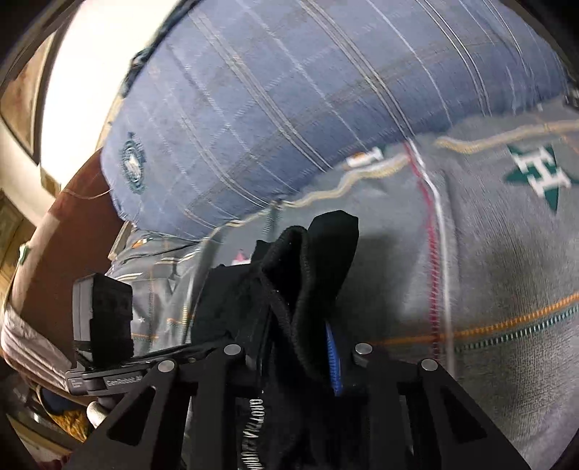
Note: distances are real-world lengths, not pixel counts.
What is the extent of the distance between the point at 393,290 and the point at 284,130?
29.1cm

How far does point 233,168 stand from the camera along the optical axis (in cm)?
38.9

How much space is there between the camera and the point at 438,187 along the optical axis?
0.173 meters

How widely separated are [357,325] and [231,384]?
0.394 ft

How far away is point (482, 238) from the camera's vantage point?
129mm

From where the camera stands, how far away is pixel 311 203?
309mm

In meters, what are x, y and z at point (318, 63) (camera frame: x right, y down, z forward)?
(0.036, -0.269, 0.241)

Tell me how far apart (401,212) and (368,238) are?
4.2cm

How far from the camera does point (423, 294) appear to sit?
0.457 ft

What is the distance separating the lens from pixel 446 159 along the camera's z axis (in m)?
0.181

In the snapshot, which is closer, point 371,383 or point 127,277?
point 371,383

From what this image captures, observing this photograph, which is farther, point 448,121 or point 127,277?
point 127,277

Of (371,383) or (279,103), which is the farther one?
(279,103)

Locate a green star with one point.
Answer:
(539, 174)

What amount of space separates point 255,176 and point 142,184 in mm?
353

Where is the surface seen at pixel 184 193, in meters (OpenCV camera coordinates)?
(-0.253, -0.124, 0.456)

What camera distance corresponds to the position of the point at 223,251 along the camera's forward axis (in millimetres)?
400

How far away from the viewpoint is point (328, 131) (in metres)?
0.310
